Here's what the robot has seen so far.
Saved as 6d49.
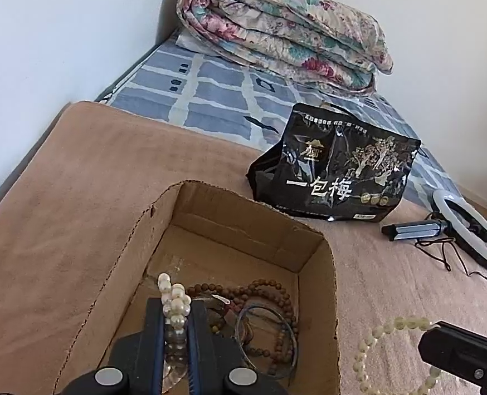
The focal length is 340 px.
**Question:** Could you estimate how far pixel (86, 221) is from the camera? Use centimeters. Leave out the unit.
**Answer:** 33.0

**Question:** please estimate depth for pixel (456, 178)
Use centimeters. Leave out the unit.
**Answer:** 191.9

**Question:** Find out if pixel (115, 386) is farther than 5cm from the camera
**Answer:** yes

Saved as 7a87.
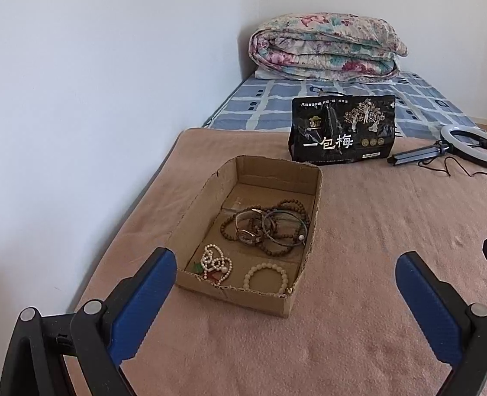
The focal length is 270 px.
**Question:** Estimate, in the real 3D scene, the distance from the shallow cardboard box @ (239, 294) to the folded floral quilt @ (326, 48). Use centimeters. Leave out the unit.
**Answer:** 114.3

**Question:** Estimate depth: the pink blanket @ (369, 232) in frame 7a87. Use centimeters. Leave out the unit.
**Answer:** 39.6

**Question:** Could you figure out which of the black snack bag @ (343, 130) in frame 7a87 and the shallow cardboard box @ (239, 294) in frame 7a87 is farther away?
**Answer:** black snack bag

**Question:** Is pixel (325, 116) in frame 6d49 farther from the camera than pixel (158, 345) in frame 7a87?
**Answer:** yes

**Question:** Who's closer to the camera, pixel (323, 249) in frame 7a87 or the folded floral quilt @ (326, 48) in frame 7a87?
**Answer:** pixel (323, 249) in frame 7a87

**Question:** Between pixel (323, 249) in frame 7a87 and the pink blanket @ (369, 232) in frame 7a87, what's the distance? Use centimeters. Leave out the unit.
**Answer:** 8.6

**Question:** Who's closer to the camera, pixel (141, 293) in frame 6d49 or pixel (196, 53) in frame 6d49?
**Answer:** pixel (141, 293) in frame 6d49

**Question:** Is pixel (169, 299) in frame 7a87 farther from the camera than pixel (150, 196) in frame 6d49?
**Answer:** no

